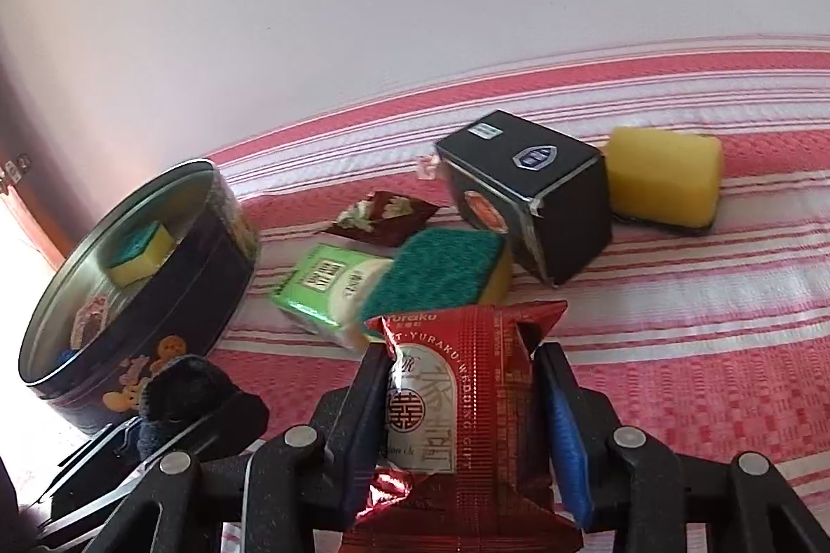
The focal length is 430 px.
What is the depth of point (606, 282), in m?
0.20
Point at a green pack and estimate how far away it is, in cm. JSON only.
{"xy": [323, 289], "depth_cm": 21.3}
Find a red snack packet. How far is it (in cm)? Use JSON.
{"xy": [463, 433], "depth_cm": 9.0}
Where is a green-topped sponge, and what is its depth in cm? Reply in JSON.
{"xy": [439, 275], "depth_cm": 19.1}
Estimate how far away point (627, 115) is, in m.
0.30
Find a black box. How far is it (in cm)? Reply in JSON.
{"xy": [530, 198], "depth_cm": 17.3}
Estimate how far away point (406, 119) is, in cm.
41.6
